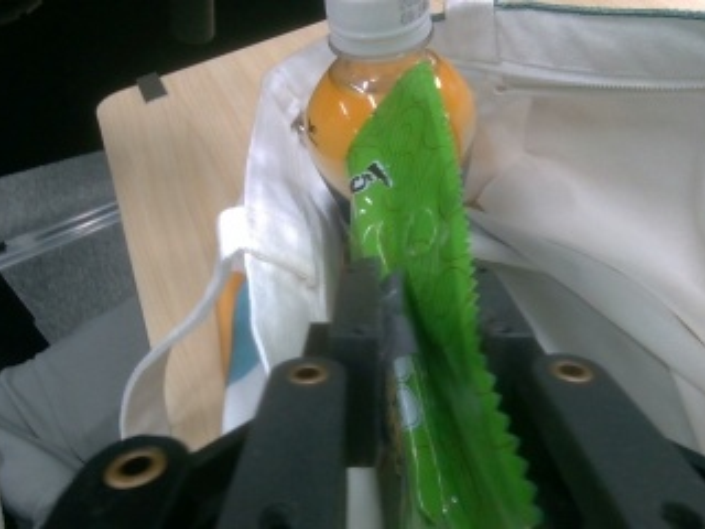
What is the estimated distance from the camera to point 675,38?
149mm

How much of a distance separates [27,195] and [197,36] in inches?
54.05

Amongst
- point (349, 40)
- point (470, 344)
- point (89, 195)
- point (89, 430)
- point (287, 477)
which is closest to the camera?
point (287, 477)

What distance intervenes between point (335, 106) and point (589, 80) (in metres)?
0.106

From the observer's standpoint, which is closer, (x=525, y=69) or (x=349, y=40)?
(x=349, y=40)

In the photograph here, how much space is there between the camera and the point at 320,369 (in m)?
0.070

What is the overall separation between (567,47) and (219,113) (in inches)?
11.70

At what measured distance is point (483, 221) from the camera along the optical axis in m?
0.270

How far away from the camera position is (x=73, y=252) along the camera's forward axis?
122.6 cm

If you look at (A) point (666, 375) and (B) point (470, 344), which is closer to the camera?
(B) point (470, 344)

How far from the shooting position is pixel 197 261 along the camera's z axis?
0.305 metres

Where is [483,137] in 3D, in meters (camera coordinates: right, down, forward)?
(0.077, -0.074, 0.277)

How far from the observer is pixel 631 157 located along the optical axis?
224 mm

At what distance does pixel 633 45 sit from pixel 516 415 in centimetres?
15.0

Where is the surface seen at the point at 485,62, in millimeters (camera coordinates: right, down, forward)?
(62, -93, 219)

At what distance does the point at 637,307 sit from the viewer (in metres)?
0.216

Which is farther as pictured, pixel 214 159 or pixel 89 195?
pixel 89 195

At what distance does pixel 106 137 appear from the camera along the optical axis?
0.404m

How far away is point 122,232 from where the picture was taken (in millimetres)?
1243

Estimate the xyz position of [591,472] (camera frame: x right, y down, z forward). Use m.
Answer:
(0.027, 0.023, 0.052)

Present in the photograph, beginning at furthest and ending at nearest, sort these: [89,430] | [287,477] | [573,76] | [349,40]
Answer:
[89,430] → [573,76] → [349,40] → [287,477]

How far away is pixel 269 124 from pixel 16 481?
0.210 meters

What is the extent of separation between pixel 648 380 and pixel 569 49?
14.5 centimetres
